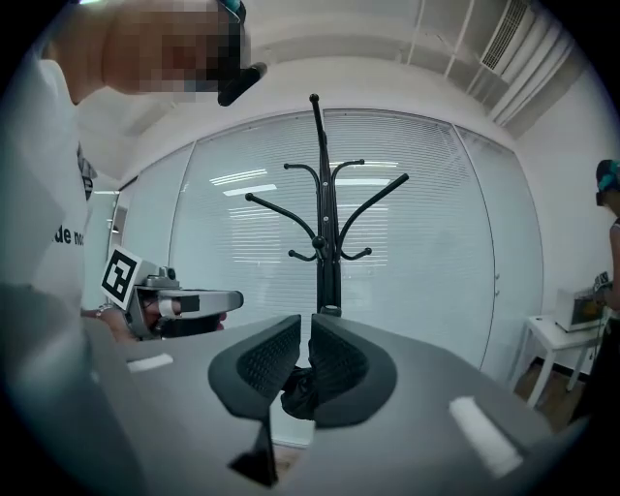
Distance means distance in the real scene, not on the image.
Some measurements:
Q1. Measure point column 401, row 139 to point column 372, row 243, straight line.
A1. Roughly 0.759 m.

Q2. Work out whether point column 340, row 110 or point column 384, row 246 is the more distant one.
A2. Point column 340, row 110.

Q3. For this image, determine the depth of point column 359, row 123.
A3. Roughly 0.825 m.

Q4. What's the distance from my viewpoint to point column 372, row 243?
A4. Roughly 0.685 m.

